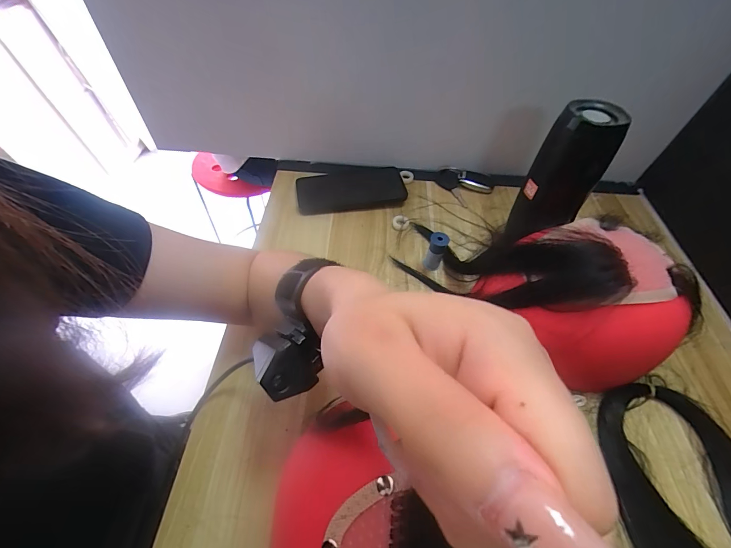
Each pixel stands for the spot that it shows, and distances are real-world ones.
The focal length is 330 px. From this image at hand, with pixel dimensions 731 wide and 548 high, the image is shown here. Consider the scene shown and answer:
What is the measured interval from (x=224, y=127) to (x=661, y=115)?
622 millimetres

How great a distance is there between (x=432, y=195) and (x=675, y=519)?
1.422 feet

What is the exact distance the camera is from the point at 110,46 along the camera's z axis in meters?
0.443

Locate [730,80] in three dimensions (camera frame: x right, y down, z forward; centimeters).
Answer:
(46.6, -24.7, 41.9)

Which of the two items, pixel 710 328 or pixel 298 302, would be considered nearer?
pixel 298 302

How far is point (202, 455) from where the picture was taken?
288mm

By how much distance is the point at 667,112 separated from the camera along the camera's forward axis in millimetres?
443

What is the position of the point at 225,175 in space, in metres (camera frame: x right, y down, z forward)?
(-0.412, -0.290, 0.970)

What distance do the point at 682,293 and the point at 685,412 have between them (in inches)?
5.50

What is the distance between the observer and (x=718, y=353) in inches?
14.41

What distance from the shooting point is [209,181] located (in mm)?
983

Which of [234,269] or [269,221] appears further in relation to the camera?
[269,221]

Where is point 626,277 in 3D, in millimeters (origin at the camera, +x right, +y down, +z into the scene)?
(215, 3, 271)

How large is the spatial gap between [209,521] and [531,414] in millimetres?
300

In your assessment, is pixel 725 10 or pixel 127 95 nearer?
pixel 725 10

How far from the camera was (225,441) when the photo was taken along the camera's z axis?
296 millimetres

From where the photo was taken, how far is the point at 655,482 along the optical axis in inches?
11.51

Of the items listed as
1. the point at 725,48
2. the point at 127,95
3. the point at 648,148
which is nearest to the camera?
the point at 725,48

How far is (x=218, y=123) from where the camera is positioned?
1.649 ft

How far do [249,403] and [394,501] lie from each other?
0.628ft

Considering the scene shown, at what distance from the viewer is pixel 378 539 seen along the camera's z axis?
16.6cm

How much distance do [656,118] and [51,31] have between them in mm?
2152

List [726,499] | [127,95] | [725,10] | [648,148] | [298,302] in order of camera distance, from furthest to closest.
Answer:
[127,95]
[648,148]
[725,10]
[726,499]
[298,302]
